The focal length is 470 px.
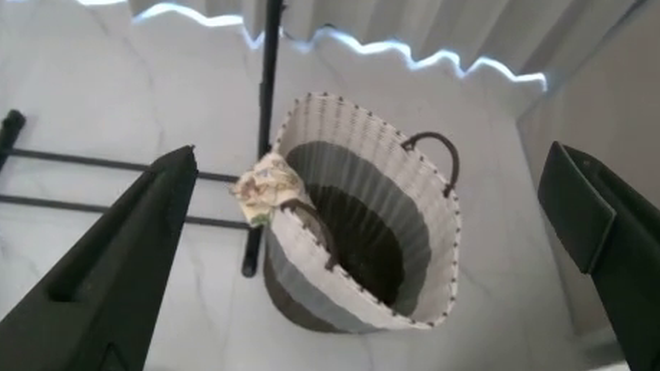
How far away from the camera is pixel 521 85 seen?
67.12 inches

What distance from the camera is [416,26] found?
1.572 metres

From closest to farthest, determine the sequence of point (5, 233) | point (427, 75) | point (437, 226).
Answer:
point (437, 226) → point (5, 233) → point (427, 75)

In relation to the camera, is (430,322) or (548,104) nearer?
(430,322)

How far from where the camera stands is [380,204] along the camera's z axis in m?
1.157

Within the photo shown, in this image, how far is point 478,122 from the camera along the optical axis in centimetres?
160.8

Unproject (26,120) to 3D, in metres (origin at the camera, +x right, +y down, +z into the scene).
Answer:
(-0.866, -0.188, 1.323)

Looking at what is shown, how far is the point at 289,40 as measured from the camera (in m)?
1.613

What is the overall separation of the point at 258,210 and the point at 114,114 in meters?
0.754

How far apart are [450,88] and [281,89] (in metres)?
0.608

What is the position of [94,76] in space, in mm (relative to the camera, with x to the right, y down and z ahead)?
(-726, -335, 1424)

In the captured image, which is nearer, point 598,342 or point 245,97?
point 598,342

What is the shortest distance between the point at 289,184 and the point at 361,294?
22.5cm

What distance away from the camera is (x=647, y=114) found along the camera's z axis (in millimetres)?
1186

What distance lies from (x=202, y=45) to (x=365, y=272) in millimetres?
936

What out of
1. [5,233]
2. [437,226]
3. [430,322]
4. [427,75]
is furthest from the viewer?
[427,75]

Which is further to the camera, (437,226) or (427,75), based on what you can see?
(427,75)

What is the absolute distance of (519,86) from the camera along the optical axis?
1.701 m

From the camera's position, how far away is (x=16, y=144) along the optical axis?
50.60 inches

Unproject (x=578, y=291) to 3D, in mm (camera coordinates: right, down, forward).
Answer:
(710, 301, 1325)

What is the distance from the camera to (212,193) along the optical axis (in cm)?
131.8

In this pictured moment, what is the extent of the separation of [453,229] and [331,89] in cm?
81.0

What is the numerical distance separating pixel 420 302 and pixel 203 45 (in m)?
1.108
